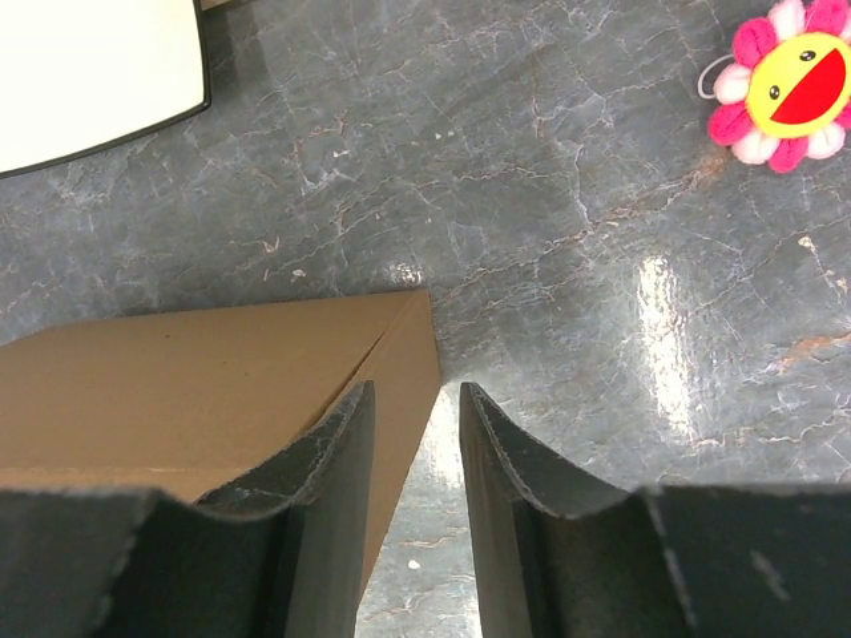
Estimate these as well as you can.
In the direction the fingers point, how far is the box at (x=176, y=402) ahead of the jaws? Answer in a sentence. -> I'd say 2 cm.
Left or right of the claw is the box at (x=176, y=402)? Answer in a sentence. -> I'd say left.
